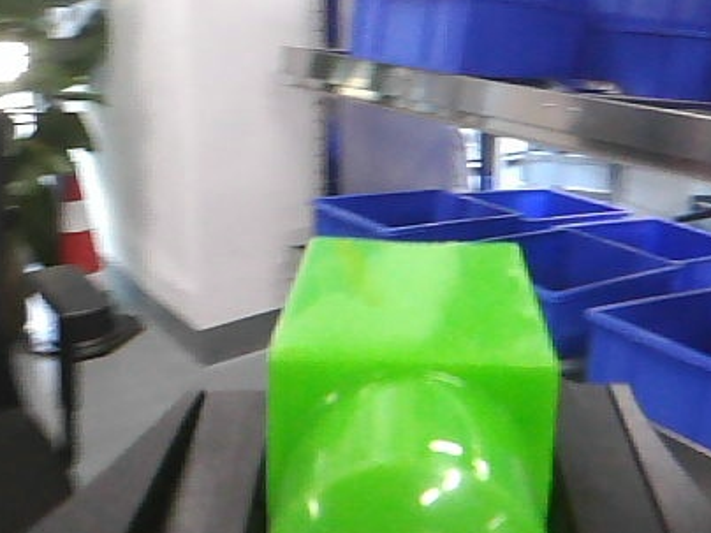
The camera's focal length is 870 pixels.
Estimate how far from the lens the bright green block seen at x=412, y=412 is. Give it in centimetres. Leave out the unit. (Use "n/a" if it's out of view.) 9
